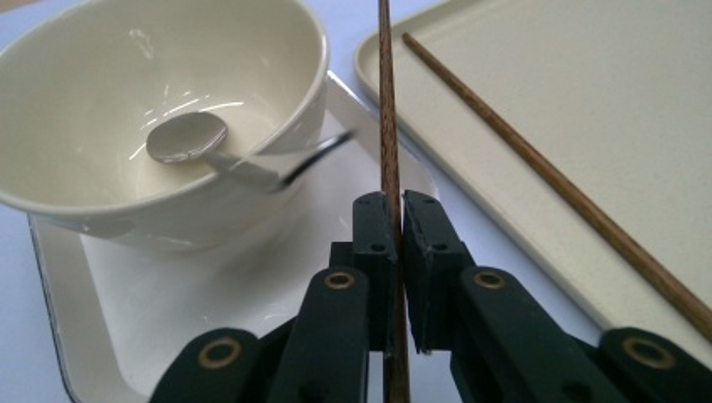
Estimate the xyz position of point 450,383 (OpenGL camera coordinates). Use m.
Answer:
(0.033, -0.065, -0.129)

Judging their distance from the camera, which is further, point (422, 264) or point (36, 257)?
point (36, 257)

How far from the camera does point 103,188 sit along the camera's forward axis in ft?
0.50

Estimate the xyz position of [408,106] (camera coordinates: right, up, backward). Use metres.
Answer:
(0.028, 0.052, -0.199)

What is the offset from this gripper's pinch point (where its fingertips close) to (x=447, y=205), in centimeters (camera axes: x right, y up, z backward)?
(3.2, 0.6, -5.4)

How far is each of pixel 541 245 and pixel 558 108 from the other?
0.09 metres

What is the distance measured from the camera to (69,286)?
14.6 centimetres

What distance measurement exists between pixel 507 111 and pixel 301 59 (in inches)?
4.47

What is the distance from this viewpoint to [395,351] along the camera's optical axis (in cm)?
8.1

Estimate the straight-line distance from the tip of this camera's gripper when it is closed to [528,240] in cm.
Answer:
7.1

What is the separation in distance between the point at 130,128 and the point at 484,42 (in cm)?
20.5

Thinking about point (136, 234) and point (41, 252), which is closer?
point (136, 234)

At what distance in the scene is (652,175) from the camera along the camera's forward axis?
0.17 meters

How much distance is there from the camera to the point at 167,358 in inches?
5.34

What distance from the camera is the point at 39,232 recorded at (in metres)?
0.15

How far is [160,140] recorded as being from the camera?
0.546ft

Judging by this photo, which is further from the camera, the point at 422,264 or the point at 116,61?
the point at 116,61

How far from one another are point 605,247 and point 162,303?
0.18 m

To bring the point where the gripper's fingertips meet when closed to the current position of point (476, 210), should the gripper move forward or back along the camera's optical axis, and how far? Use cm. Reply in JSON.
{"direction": "forward", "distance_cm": 5.2}

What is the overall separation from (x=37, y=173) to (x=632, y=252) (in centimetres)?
22.5

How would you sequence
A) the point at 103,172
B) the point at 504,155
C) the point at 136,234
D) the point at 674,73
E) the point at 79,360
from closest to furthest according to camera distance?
1. the point at 136,234
2. the point at 79,360
3. the point at 103,172
4. the point at 504,155
5. the point at 674,73

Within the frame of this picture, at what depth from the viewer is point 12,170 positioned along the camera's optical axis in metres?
0.12

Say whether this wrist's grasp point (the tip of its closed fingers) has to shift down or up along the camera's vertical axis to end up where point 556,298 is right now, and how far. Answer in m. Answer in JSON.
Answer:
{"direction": "down", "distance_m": 0.031}

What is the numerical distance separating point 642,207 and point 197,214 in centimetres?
18.1

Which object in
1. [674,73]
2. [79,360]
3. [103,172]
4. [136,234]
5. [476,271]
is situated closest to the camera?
[476,271]

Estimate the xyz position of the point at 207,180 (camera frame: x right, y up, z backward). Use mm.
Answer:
(-38, 5, -93)

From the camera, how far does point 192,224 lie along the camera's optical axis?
0.358 ft
